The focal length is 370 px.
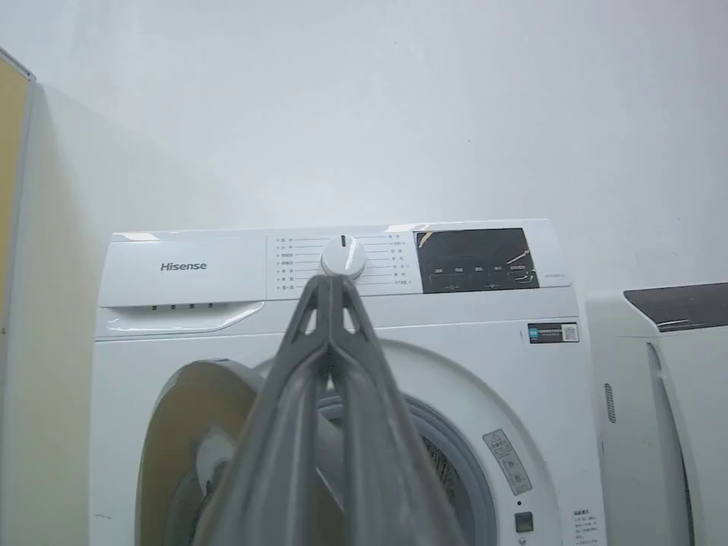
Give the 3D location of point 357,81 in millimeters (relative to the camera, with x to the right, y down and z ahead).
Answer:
(-19, -516, 979)

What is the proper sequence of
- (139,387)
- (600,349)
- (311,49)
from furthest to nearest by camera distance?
1. (311,49)
2. (600,349)
3. (139,387)

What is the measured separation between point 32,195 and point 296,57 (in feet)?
2.560

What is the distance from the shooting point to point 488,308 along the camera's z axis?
0.478m

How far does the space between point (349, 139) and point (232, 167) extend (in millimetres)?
313

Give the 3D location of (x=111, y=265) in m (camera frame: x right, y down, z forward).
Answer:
(-0.313, -0.009, 0.431)

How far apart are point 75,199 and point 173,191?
0.252 meters

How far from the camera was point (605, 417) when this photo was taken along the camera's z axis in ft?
2.680

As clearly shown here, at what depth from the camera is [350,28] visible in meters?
0.989

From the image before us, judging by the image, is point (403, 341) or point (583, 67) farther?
point (583, 67)

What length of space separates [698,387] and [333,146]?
35.45 inches

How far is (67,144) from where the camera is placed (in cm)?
88.3

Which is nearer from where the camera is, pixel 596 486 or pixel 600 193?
pixel 596 486

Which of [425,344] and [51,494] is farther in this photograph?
[51,494]

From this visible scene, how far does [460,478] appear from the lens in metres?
0.456

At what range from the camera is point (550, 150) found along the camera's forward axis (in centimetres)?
101.6

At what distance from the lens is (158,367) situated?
0.413 m

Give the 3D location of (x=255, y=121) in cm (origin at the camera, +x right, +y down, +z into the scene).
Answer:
(-28.5, -39.8, 94.2)

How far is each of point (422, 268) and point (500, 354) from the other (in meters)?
0.141

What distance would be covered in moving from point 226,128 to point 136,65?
12.16 inches

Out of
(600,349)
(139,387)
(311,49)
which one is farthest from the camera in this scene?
(311,49)

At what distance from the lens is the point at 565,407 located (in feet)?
1.524

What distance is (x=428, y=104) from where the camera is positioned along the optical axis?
3.262ft
